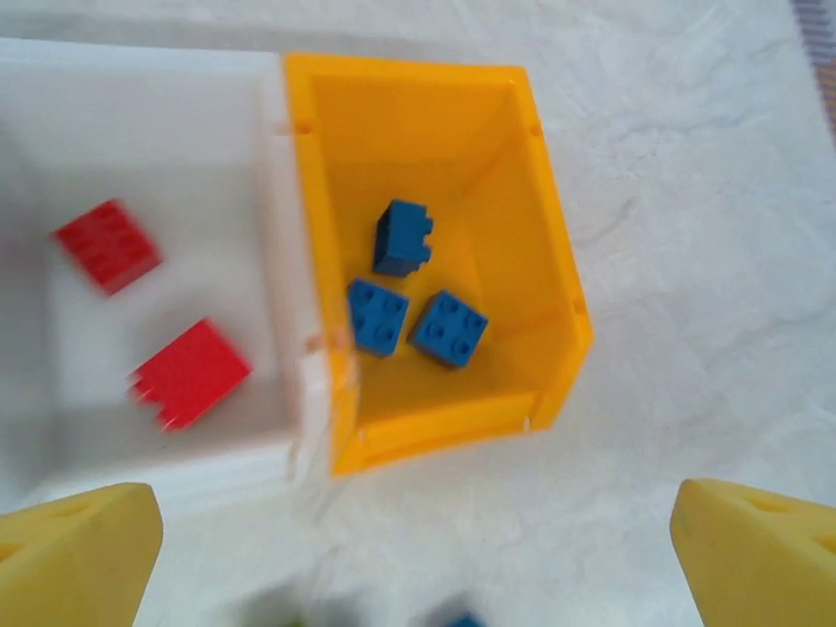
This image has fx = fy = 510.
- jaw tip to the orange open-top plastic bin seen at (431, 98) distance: 20.9 centimeters
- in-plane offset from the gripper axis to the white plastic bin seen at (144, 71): left 10.3 centimeters, then up 7.1 centimeters
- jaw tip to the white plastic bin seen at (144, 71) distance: 19.6 centimeters
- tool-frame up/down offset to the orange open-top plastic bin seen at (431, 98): up 5.8 centimeters
